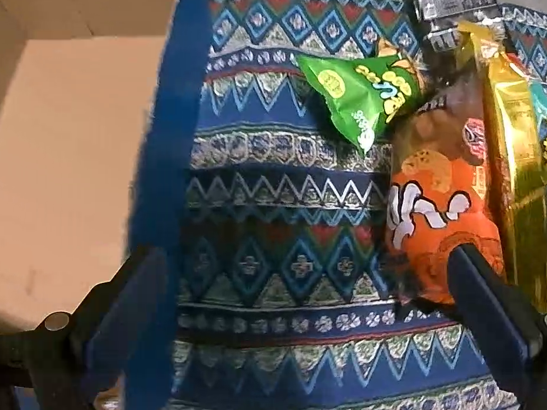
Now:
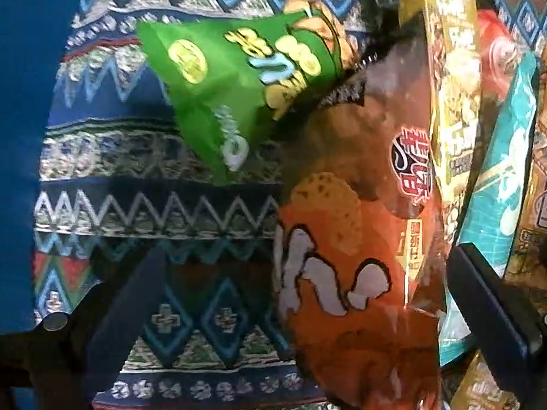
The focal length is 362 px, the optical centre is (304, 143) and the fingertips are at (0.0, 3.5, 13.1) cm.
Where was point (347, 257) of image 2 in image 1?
[442, 194]
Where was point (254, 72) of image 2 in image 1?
[377, 92]
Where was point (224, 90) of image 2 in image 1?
[358, 102]
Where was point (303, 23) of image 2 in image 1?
[397, 63]
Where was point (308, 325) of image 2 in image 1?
[421, 239]
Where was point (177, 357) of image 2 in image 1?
[308, 297]
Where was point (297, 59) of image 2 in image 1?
[397, 85]
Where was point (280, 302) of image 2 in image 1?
[396, 236]
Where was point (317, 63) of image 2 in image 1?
[409, 88]
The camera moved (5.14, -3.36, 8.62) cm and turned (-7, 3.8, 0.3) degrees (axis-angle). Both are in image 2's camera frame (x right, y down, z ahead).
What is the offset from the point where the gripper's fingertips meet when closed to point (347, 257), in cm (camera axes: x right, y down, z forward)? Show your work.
In image 1: (442, 194)
Lens distortion: small
Without the rotation = (442, 194) rotated by (7, -3.8, -0.3) degrees = (414, 148)
Parallax in y = 148 − 257 = -109 px
Pixels from centre = 148 − 143 = 5 px
Depth = (focal length × move down − pixels from centre × move ahead) / parallax = (362 × (-3.36) − 5 × 8.62) / (-109) = (-1216.32 − 43.1) / (-109) = -1259.42 / (-109) = 11.6 cm
Right of the camera = (x − centre x) × depth / focal length = (347 − 304) × 11.6 / 362 = 1.4 cm
Down from the camera = (y − centre y) × depth / focal length = (257 − 143) × 11.6 / 362 = 3.7 cm
From the fingertips = (right, down, depth) − fingertips = (1.4, 3.7, 11.6) − (0.0, 3.5, 13.1) = (1.4, 0.2, -1.5) cm
If I closed now, would that point be between the fingertips? yes
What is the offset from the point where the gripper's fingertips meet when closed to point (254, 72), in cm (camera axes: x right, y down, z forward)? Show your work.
In image 1: (377, 92)
Lens distortion: small
Without the rotation = (377, 92) rotated by (7, -3.8, -0.3) degrees = (353, 46)
Parallax in x = 353 − 254 = 99 px
Pixels from centre = 353 − 304 = 49 px
Depth = (focal length × move right − pixels from centre × move ahead) / parallax = (362 × 5.14 − 49 × 8.62) / 99 = (1860.68 − 422.38) / 99 = 1438.3 / 99 = 14.5 cm
Right of the camera = (x − centre x) × depth / focal length = (254 − 304) × 14.5 / 362 = -2.0 cm
Down from the camera = (y − centre y) × depth / focal length = (72 − 143) × 14.5 / 362 = -2.8 cm
From the fingertips = (right, down, depth) − fingertips = (-2.0, -2.8, 14.5) − (0.0, 3.5, 13.1) = (-2.0, -6.3, 1.4) cm
If I closed now, would that point be between the fingertips? no
